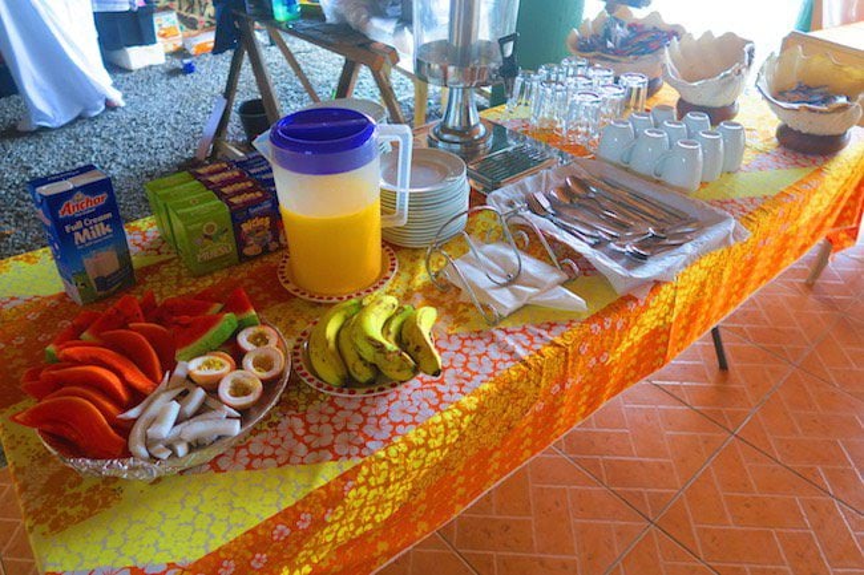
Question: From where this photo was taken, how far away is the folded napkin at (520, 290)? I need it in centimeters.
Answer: 121.2cm

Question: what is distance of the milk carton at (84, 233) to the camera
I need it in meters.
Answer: 1.125m

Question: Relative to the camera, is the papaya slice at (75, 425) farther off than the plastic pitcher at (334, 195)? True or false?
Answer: false

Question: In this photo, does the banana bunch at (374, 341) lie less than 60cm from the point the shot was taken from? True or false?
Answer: false

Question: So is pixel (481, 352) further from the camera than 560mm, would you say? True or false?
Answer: true

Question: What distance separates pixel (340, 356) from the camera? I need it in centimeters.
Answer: 106.0cm

